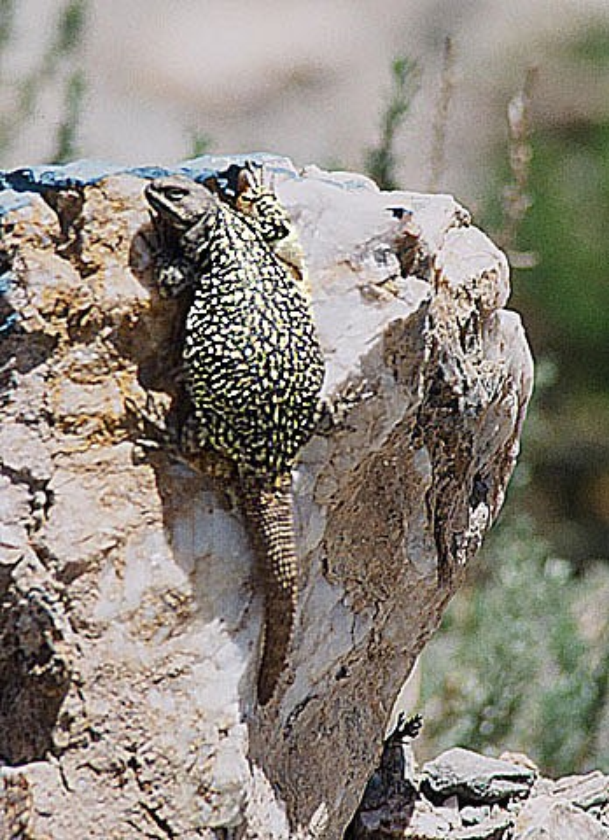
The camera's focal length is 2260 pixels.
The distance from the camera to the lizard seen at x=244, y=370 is 135.6 cm.
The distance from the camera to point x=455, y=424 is 150.6 cm.
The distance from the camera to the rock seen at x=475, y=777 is 166.3 cm.
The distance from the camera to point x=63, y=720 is 134.4 cm.
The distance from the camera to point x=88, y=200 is 138.3 cm.
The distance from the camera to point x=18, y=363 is 135.6 cm.
